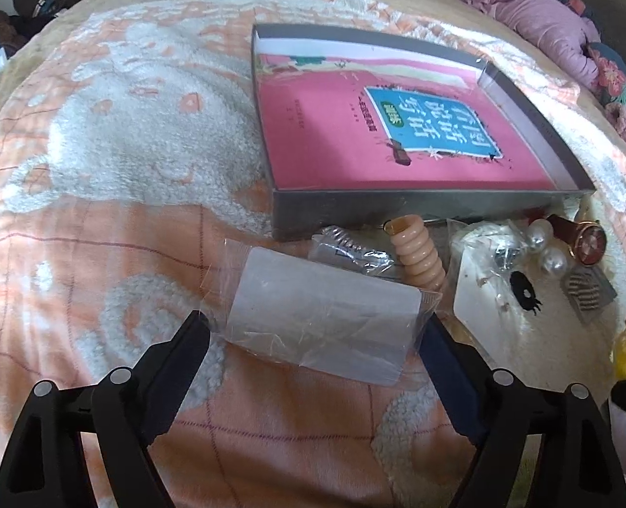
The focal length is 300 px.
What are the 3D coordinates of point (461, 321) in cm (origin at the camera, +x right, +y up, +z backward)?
(6.3, -2.9, -11.6)

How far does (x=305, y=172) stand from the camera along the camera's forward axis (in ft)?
0.607

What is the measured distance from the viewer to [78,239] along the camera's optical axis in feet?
0.426

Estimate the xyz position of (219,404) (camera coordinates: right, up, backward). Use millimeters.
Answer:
(-39, -64, -113)

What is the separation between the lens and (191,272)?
0.461 ft

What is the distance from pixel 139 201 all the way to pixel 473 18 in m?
1.048

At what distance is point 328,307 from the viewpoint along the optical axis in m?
0.104

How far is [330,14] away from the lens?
1.177 ft

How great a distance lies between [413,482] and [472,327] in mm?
81

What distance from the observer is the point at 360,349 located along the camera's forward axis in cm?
10.3

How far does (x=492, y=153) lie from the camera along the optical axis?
233mm

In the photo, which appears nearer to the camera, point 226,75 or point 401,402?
point 401,402

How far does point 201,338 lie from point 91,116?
23.2 centimetres

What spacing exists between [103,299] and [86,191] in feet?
0.280

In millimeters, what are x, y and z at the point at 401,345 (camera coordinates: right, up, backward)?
(32, -34, -104)

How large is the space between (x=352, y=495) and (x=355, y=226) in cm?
13.6

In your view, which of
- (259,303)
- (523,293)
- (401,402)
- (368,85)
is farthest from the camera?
(368,85)

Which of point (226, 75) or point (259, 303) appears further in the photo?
point (226, 75)

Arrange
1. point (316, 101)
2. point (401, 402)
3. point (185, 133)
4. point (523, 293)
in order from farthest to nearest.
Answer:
point (316, 101) → point (185, 133) → point (523, 293) → point (401, 402)

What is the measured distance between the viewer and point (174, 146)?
0.184 meters

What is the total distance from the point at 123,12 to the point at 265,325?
603 mm

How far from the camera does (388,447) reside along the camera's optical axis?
4.65 inches

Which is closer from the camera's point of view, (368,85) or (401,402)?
(401,402)
